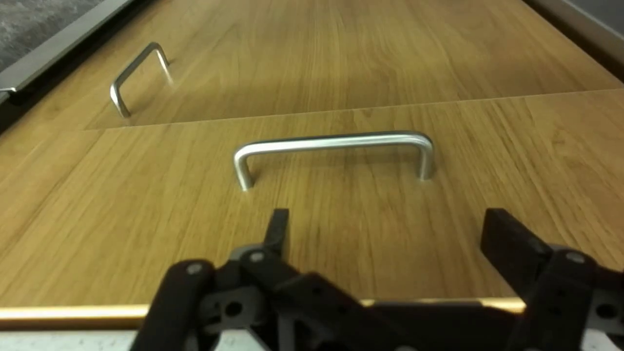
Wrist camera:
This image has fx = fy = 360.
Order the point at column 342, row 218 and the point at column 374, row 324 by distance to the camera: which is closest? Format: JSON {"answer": "point at column 374, row 324"}
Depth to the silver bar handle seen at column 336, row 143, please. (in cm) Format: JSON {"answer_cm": 19}
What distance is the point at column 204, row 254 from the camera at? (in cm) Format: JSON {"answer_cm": 19}
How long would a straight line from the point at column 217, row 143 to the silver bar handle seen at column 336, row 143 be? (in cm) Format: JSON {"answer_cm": 11}
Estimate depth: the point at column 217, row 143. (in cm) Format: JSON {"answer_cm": 26}
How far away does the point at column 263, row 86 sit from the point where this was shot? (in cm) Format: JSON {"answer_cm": 34}
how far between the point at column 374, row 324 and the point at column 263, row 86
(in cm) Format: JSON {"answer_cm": 30}
